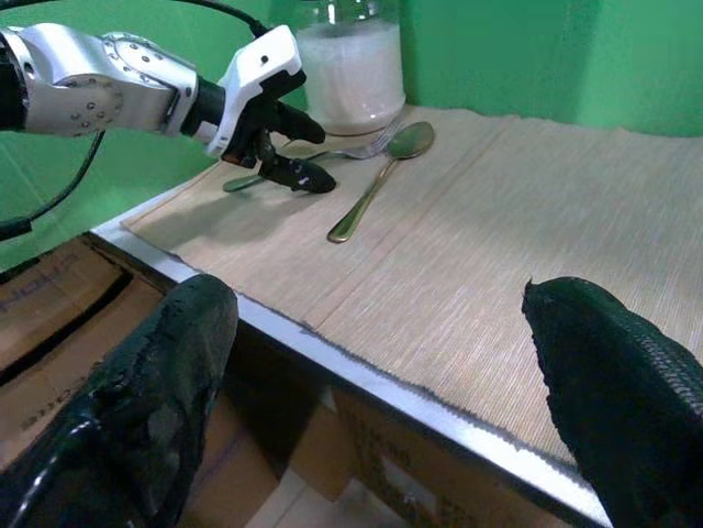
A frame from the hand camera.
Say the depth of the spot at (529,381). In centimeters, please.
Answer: 23.7 centimeters
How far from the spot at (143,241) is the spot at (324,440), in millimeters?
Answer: 654 millimeters
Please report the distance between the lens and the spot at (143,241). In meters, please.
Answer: 0.412 meters
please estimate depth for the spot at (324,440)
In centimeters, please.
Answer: 91.9 centimeters
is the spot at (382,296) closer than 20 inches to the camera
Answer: yes
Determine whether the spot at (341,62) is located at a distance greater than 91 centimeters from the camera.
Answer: no
